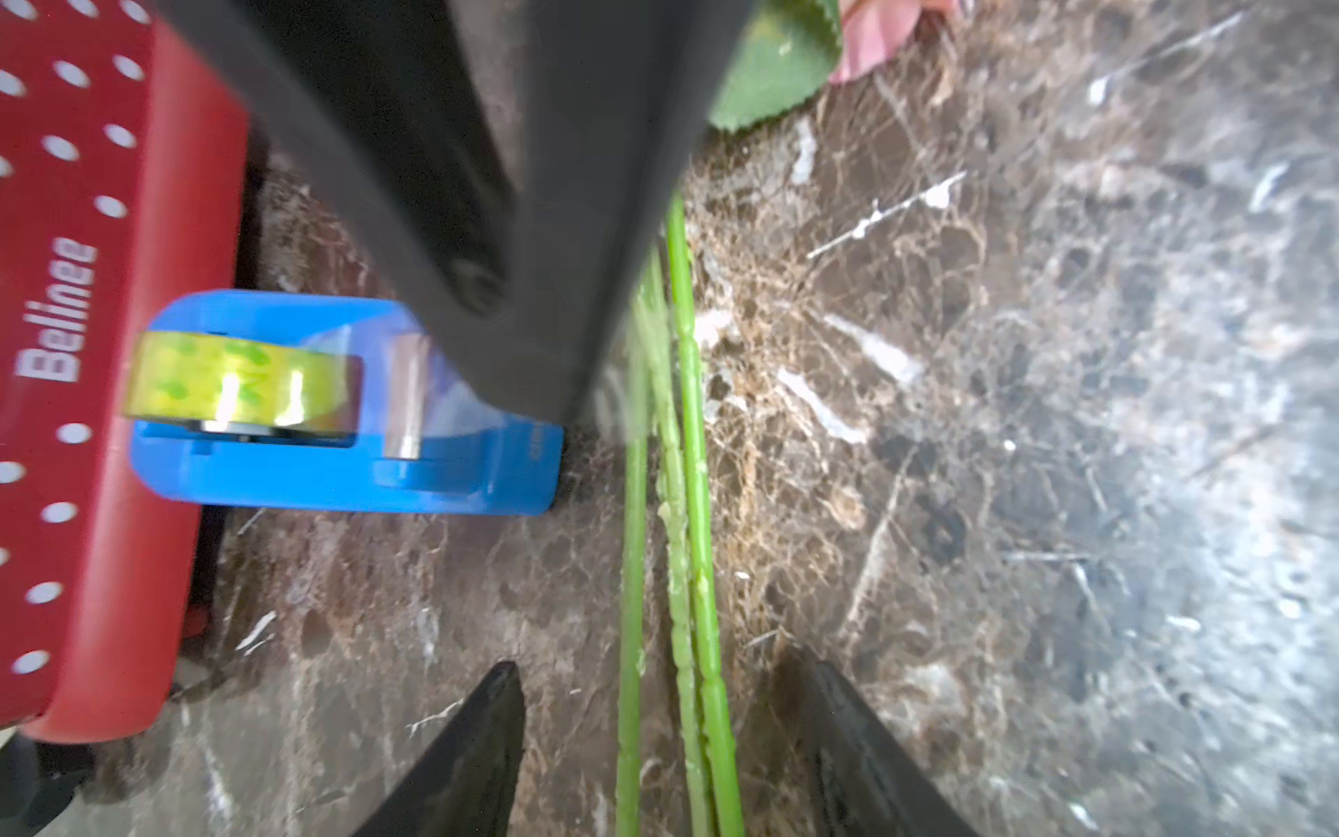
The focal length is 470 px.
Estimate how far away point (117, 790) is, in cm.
20.7
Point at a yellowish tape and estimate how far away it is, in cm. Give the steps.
Location: (211, 379)
Opposite edges: (238, 423), (249, 341)
Span in pixels = sqrt((249 - 238)^2 + (423 - 341)^2) = 83 px
Physical span: about 1.8 cm
Depth = focal length * physical span / span in pixels = 470 * 1.8 / 83 = 10.2 cm
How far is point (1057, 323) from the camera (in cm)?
9.2
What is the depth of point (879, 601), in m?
0.099
